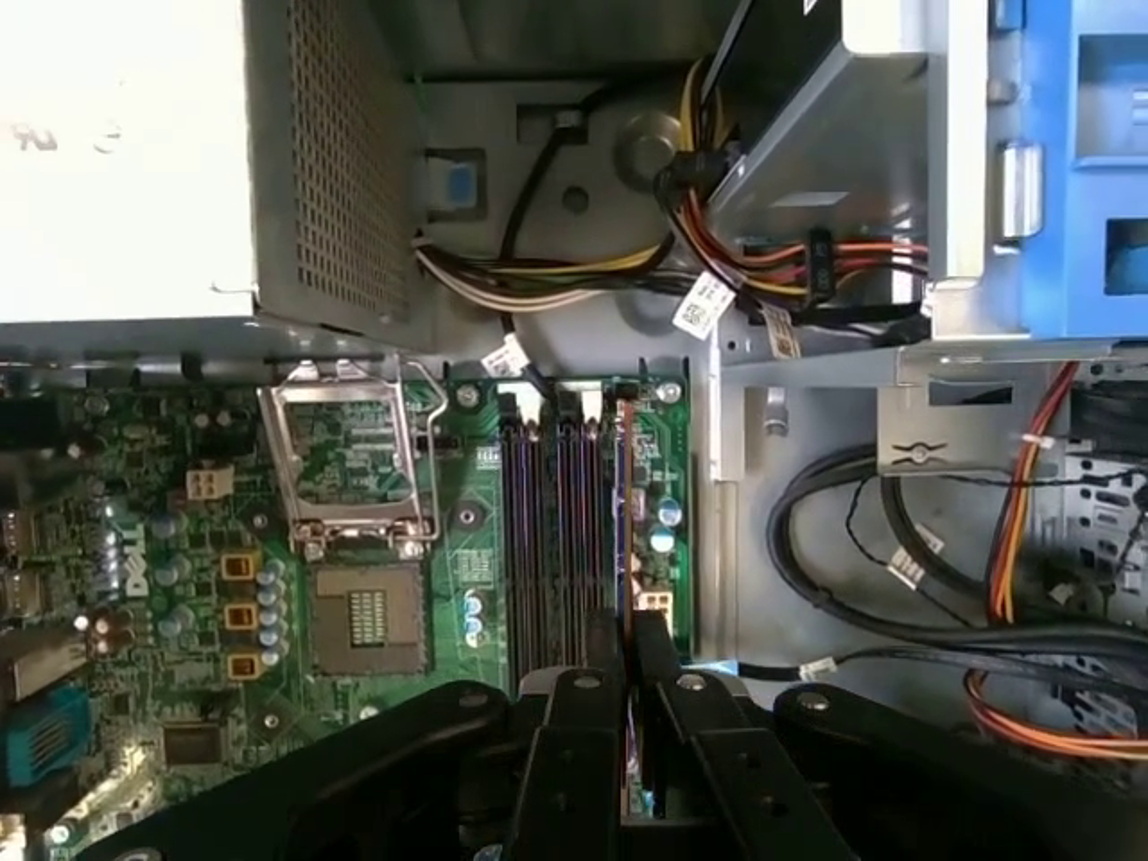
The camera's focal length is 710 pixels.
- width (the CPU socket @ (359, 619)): 4 cm.
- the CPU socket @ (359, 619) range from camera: 26 cm.
